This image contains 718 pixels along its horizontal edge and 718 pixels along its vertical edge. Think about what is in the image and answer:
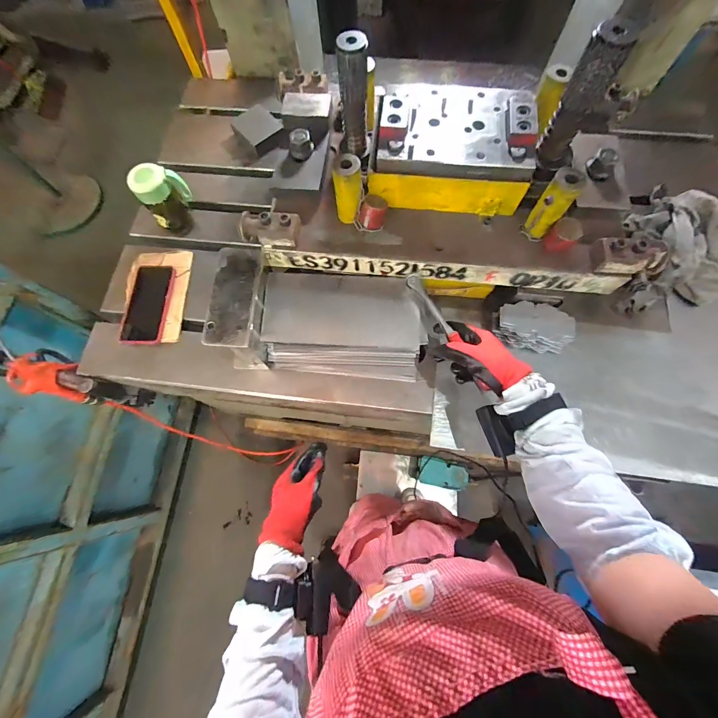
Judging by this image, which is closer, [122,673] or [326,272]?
[326,272]

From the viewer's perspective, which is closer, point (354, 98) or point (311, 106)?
point (354, 98)

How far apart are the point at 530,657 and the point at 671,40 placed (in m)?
1.108

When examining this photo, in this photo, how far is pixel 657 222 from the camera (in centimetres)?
67.4

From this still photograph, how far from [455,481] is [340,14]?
196.8 cm

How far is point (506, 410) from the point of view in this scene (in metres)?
0.407

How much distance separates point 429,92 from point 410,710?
0.690m

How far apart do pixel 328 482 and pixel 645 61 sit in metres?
1.496

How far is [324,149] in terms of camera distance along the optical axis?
560 mm

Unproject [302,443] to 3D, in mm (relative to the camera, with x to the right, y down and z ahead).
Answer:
(-230, 346, 1337)

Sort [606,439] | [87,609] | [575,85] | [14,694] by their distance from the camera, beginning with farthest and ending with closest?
[87,609] > [14,694] > [606,439] > [575,85]

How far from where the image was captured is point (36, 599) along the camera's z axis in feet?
2.803

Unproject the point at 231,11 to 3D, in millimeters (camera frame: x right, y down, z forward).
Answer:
(-284, -774, 728)

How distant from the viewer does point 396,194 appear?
1.710 ft

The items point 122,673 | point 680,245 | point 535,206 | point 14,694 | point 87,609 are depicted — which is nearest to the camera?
point 535,206

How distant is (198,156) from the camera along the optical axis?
77.5cm

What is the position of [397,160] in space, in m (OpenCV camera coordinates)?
(0.054, -0.281, 0.464)

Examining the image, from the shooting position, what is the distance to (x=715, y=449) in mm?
543

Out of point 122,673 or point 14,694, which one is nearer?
point 14,694

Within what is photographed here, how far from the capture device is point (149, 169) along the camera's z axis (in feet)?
1.956

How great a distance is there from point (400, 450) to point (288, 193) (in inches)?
41.68

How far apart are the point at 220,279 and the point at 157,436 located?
105.5 centimetres

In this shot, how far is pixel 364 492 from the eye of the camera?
1.308m
